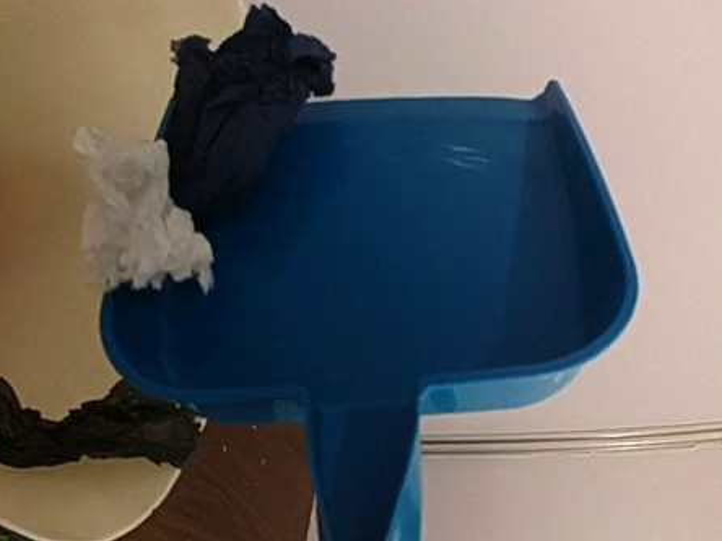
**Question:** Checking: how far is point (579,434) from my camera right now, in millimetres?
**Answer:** ~912 millimeters.

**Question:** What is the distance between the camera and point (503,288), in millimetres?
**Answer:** ~127 millimeters.

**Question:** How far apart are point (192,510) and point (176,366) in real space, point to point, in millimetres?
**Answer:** ~536 millimeters.

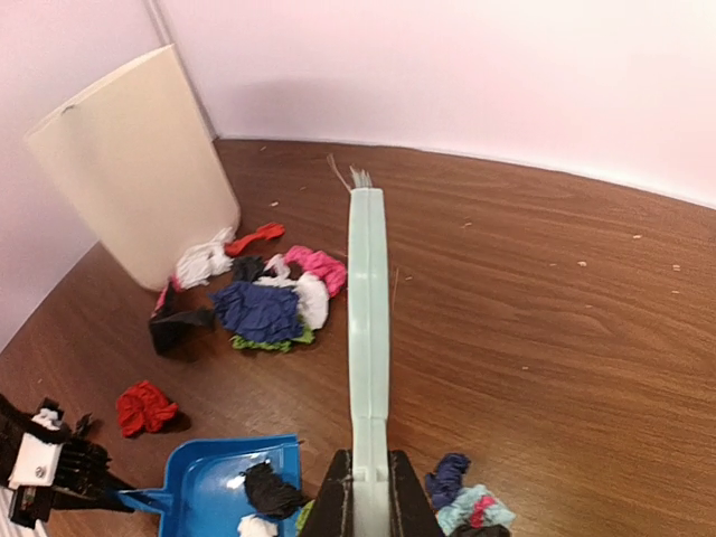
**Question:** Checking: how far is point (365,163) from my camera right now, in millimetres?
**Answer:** ~563 millimeters.

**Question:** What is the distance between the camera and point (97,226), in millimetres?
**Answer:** ~365 millimeters.

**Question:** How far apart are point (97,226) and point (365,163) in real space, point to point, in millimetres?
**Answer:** ~384 millimeters.

